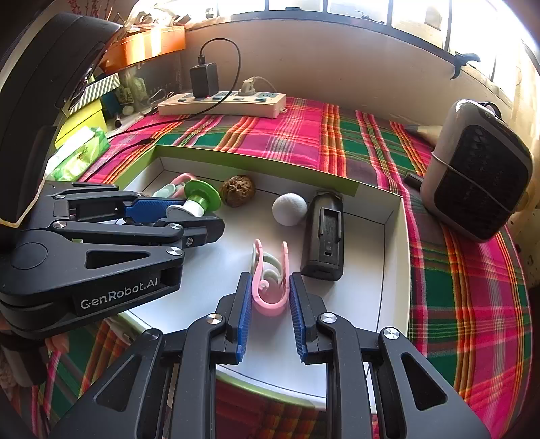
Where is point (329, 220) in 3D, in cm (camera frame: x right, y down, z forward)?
(4.1, -0.4, 13.5)

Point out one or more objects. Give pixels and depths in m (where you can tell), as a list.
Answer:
- black block [324,236]: 0.128 m
- grey heater [479,169]
- power strip [224,106]: 0.302 m
- egg [289,208]: 0.145 m

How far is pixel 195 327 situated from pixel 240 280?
4.0 centimetres

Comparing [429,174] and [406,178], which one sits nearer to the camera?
[429,174]

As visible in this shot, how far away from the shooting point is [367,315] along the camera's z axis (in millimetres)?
115

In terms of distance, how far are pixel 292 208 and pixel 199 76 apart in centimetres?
32.2

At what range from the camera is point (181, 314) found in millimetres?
116

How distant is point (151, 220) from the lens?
131 mm

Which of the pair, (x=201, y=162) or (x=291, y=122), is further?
(x=291, y=122)

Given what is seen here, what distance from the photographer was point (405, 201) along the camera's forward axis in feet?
0.60

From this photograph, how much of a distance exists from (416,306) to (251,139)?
24.7 cm

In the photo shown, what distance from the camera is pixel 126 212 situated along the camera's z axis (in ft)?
0.37

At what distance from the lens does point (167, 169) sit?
8.01 inches

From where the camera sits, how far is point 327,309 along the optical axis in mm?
119

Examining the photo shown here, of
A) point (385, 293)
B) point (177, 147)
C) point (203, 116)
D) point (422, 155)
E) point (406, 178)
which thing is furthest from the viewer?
point (203, 116)

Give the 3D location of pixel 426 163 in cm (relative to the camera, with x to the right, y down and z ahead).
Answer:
(24.6, -9.7, 24.3)

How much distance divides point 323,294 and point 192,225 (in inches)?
3.67

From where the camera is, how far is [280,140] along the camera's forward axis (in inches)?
9.38
